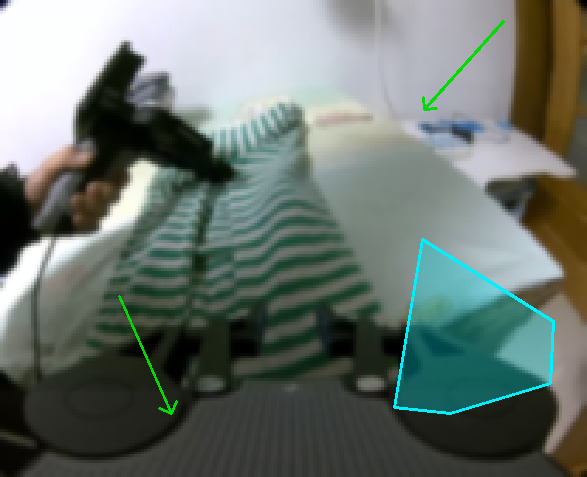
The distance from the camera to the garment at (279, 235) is 219 mm.
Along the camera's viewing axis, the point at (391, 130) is 445 mm out.
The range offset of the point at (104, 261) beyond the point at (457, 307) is 100 mm.
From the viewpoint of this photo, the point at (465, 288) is 172 mm away.
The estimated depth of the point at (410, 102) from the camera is 808 mm.
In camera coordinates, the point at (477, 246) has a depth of 207 mm.
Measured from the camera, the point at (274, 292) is 183 mm away.
